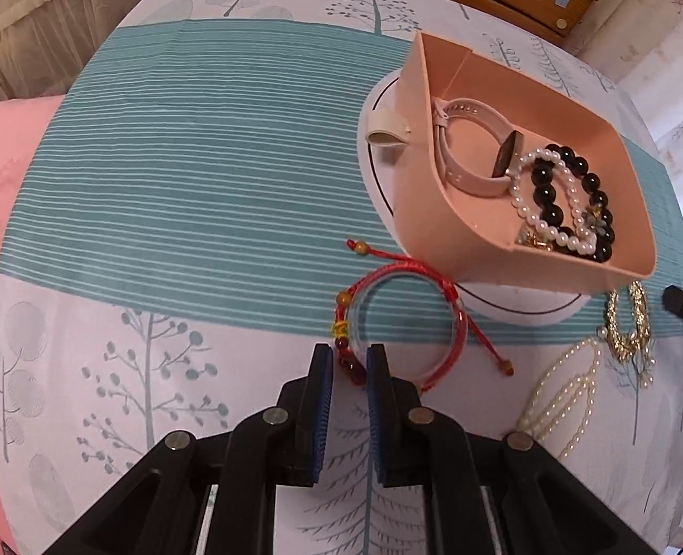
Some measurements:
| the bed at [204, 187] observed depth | 0.150 m |
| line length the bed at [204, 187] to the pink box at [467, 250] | 0.129 m |
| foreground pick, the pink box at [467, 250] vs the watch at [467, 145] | the pink box |
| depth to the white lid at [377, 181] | 0.165 m |
